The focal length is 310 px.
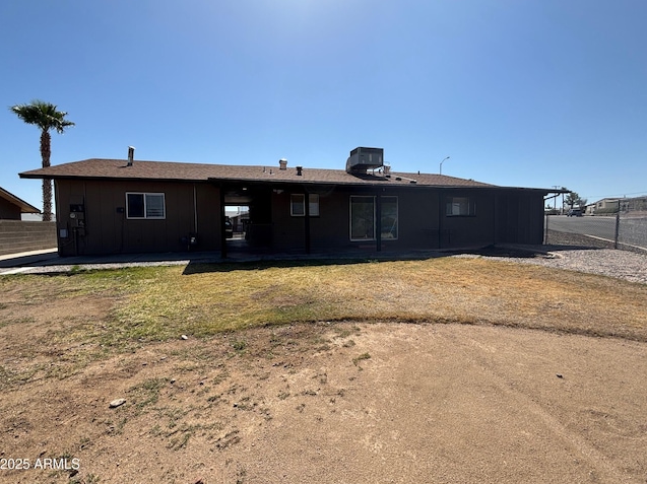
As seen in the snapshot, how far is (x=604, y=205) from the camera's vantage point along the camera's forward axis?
167ft

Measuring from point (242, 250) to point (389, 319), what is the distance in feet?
28.4

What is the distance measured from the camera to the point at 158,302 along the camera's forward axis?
4.64 m

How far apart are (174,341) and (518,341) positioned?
3.60 meters

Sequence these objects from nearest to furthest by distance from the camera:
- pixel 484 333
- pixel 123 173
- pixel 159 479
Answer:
pixel 159 479 < pixel 484 333 < pixel 123 173

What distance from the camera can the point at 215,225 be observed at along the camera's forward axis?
449 inches

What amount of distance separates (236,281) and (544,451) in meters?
5.32

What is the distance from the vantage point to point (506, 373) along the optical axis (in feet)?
8.53

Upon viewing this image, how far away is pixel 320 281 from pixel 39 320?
13.7ft

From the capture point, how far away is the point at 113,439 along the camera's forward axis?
185 centimetres

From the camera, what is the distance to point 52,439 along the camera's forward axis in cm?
184

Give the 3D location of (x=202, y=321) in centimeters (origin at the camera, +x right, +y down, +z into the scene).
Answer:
(-149, 98, 383)

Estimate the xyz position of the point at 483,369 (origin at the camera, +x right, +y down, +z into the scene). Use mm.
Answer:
(1374, 1097, 2660)

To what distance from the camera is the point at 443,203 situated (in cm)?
1254

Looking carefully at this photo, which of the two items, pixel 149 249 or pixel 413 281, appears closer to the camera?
pixel 413 281

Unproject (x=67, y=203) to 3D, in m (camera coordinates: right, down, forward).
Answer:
(-8.27, -1.24, 10.04)

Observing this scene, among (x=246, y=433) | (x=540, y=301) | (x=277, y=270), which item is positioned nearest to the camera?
(x=246, y=433)

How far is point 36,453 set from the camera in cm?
174

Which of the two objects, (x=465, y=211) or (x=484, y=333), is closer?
(x=484, y=333)

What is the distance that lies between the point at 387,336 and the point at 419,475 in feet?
5.99

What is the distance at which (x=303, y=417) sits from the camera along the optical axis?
80.0 inches

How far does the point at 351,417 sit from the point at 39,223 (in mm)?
16813

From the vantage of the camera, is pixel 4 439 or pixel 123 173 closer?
pixel 4 439
